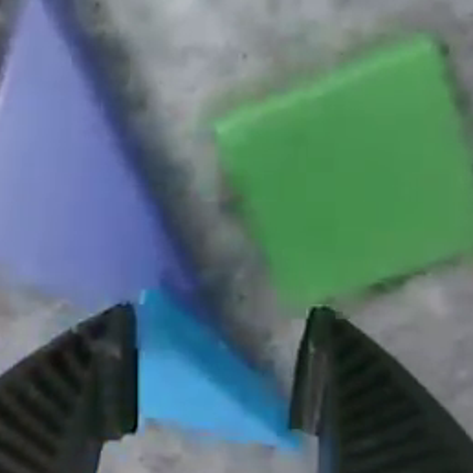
If the arm was aimed at the light blue triangle at x=197, y=378 but stopped at the purple triangle at x=61, y=175, on which side of its target did it miss, left or right? left
Would it be a mistake to describe the green square at x=358, y=175 as being to the right of the light blue triangle at x=197, y=378 in this photo? no
With only leftward moves allowed in the camera's view, which of the purple triangle at x=61, y=175 or the green square at x=358, y=175 should be moved to close the gap between them? the green square
